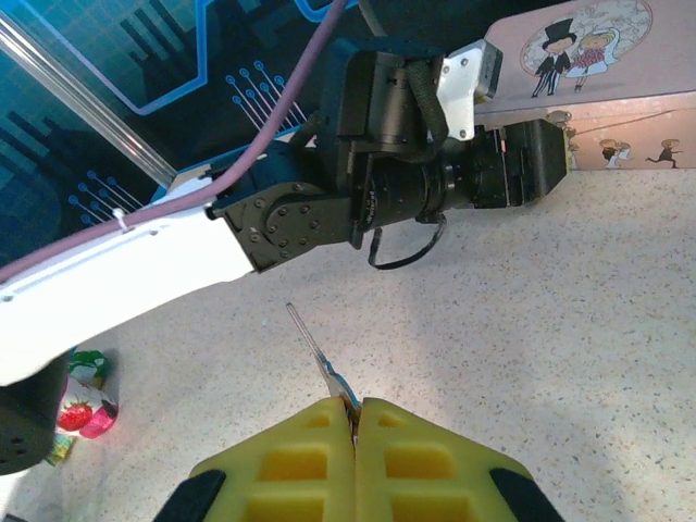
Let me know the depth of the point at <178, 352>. 60.9 centimetres
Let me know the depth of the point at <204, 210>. 25.3 centimetres
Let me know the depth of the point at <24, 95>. 81.9 centimetres
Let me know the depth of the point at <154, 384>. 59.5 centimetres
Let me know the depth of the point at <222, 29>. 72.8 centimetres
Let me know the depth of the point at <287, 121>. 85.8 centimetres
